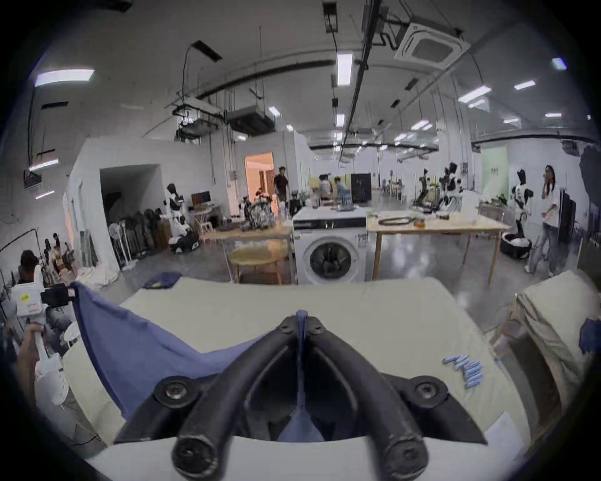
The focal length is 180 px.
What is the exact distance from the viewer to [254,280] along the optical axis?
2155 millimetres

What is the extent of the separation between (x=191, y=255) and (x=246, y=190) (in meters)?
3.686

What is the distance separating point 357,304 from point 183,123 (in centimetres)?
628.2

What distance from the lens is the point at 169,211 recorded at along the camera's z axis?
10.289 ft

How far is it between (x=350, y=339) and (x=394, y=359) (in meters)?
0.186

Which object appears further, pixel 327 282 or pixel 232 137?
pixel 232 137

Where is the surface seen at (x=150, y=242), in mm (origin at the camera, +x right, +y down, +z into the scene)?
(-4225, 42, 3836)

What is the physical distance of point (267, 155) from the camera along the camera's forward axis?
19.764 ft

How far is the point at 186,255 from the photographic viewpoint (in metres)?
3.297

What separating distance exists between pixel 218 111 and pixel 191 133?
5.021 ft

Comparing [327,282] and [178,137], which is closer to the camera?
[327,282]

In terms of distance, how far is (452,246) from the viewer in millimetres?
2522

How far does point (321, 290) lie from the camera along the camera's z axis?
932mm

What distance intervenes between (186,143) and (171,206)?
2.925 metres

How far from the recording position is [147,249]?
382.6cm

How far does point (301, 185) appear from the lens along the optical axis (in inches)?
250.37

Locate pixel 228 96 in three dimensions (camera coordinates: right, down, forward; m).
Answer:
(-2.503, -5.021, 4.531)

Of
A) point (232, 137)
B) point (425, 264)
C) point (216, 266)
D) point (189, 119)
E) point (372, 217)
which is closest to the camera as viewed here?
point (372, 217)

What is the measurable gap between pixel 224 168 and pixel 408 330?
638.0cm

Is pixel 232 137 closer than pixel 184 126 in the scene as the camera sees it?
No

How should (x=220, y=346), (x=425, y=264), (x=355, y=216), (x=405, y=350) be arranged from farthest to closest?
(x=425, y=264) → (x=355, y=216) → (x=220, y=346) → (x=405, y=350)

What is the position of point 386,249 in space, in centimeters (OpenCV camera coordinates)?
(148.8, 15.7, 286.4)

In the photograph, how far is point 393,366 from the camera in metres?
0.434
